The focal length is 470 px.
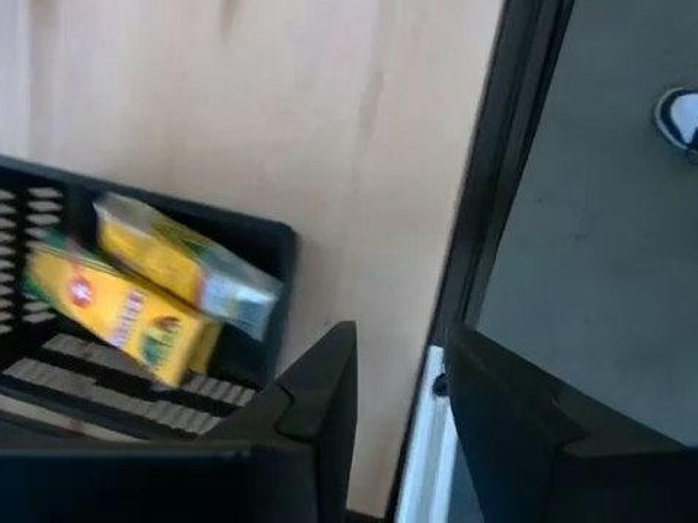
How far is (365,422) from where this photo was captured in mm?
251

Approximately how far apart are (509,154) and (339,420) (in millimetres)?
171

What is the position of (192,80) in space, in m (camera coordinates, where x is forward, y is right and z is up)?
(0.231, -0.076, 0.088)

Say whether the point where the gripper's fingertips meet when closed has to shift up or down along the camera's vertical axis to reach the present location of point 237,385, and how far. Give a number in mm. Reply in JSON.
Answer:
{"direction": "down", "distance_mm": 46}

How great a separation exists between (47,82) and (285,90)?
0.129 meters

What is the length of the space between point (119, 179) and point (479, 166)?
0.183 m

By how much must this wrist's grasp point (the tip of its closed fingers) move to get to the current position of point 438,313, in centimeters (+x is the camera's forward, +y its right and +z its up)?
(12.3, 3.3, -0.6)

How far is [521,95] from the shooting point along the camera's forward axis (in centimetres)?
20.5

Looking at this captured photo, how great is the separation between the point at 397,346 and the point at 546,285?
732 millimetres

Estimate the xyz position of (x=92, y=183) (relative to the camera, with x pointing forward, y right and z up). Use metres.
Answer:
(0.201, -0.109, 0.033)

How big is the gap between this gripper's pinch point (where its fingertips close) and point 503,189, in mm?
133

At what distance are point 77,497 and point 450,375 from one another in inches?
2.88

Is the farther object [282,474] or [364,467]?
[364,467]

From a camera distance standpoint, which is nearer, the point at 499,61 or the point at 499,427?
the point at 499,427

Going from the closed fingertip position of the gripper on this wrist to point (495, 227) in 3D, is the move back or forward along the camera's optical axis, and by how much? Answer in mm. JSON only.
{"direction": "forward", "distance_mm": 110}

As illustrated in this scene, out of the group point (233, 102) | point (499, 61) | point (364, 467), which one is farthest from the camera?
point (364, 467)

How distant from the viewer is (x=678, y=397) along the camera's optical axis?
0.895 meters

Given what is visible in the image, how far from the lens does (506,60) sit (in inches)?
8.02

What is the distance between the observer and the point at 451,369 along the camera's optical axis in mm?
96

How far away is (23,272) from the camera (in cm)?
23.9

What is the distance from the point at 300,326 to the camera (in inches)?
9.72

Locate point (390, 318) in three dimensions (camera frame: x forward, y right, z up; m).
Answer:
(0.237, 0.021, -0.029)

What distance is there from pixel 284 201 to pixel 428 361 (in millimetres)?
107

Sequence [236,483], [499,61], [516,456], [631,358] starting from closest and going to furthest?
1. [236,483]
2. [516,456]
3. [499,61]
4. [631,358]

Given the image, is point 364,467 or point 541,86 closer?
point 541,86

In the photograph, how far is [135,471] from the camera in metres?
0.035

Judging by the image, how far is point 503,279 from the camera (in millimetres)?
888
